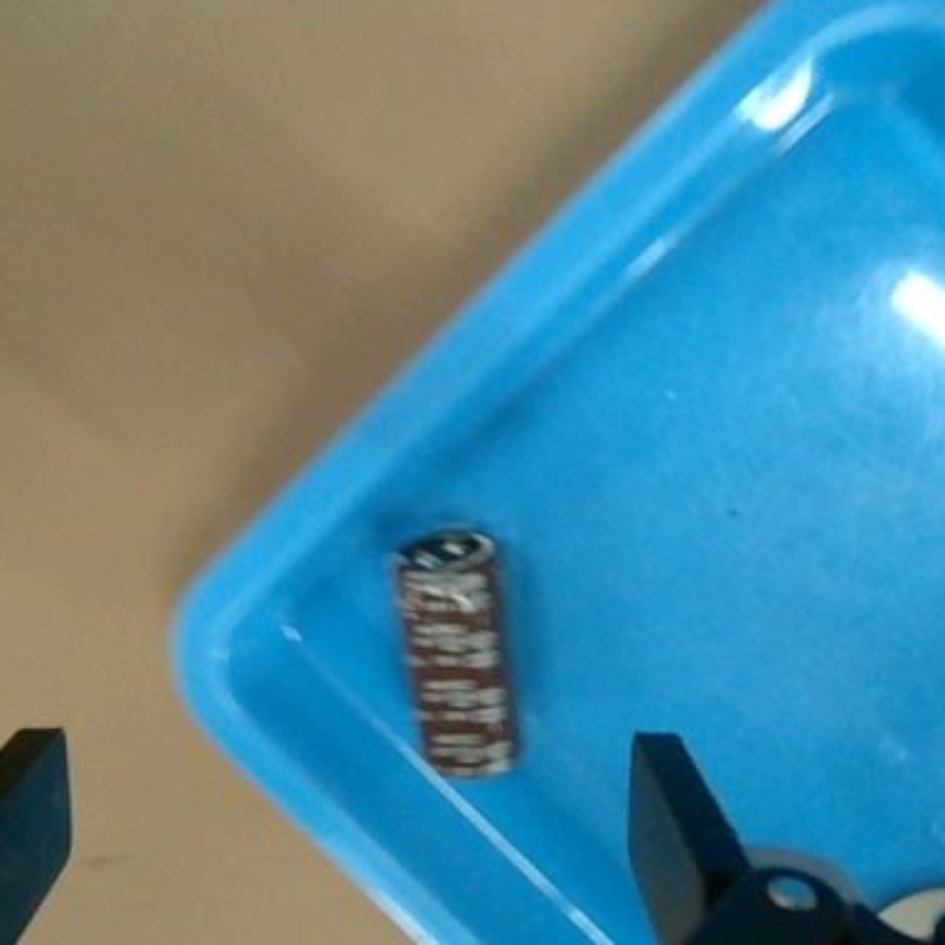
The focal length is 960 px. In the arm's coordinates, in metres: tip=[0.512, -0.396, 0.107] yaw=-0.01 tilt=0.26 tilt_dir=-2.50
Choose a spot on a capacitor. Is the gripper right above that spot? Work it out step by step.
Capacitor: pixel (456, 648)
Going straight down, the gripper lands at: (438, 587)
Gap right in the picture ~ 0.004 m
Gap up in the picture ~ -0.017 m
Picture right, in the arm's axes = (cos(yaw), sin(yaw)) = (cos(-0.01), sin(-0.01)) = (1.000, -0.010)
Picture up, in the arm's axes = (-sin(yaw), cos(yaw)) = (0.010, 1.000)
Move = gap right * picture right + gap up * picture up = 0.004 * (1.000, -0.010) + (-0.017) * (0.010, 1.000) = (0.004, -0.017) m
Target = tip + move = (0.512, -0.396) + (0.004, -0.017) = (0.516, -0.413) m
Length of the move = sqrt(0.004**2 + (-0.017)**2) = 0.017 m
Lined up (within 0.02 m)? 0.017 < 0.02, so yes
